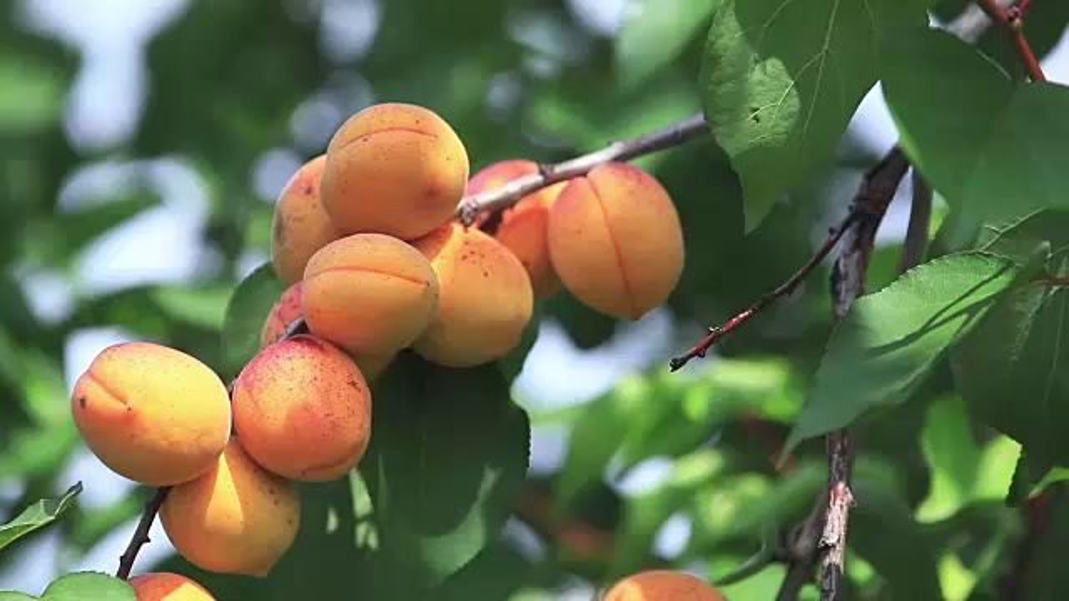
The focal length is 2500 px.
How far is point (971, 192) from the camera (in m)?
0.591
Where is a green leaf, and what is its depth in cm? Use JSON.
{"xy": [443, 466], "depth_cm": 74.8}
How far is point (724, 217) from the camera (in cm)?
99.7
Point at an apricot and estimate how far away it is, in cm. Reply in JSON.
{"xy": [152, 413], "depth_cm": 66.7}
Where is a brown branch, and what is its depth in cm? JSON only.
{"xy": [580, 167], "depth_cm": 76.9}
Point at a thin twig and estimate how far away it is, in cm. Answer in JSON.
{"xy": [162, 491], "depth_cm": 68.7}
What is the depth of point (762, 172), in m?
0.682
